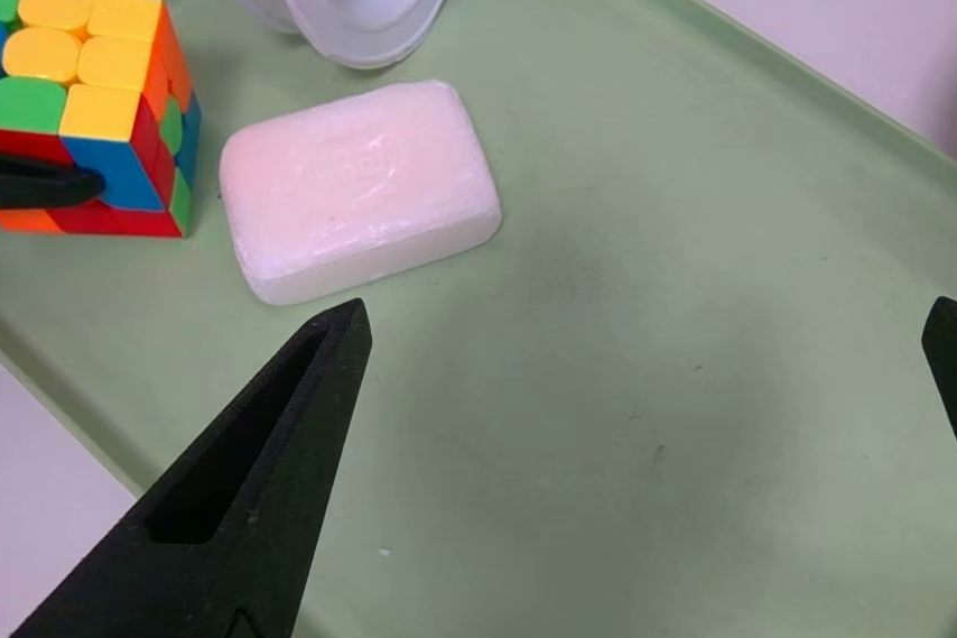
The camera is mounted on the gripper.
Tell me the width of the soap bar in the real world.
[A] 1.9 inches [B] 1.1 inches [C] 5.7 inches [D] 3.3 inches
D
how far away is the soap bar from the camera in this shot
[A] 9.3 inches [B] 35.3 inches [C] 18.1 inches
A
